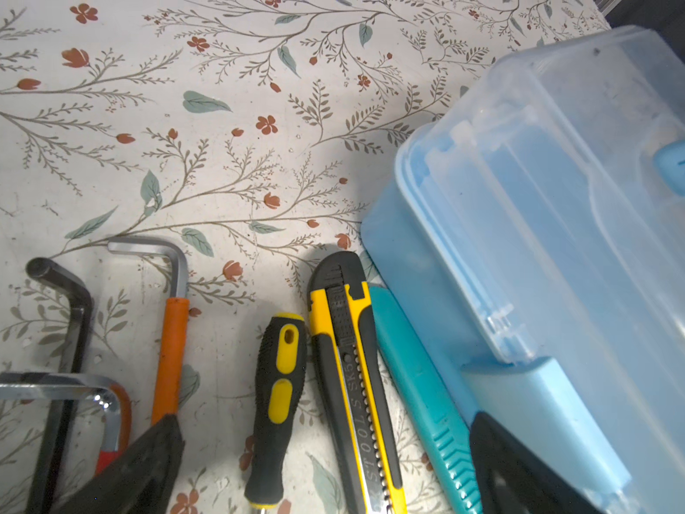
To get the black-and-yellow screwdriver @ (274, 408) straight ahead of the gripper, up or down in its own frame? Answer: The gripper should go down.
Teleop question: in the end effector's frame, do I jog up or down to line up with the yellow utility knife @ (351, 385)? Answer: Shift down.
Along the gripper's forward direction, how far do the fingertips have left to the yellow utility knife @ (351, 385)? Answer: Around 5.7 cm forward.
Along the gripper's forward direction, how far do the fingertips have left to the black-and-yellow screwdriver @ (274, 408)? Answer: Around 3.7 cm forward.
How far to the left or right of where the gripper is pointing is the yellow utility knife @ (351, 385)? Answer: Best guess: 1.7 cm to the right.
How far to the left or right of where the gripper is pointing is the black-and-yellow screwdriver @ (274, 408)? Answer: Close to 2.3 cm to the left.
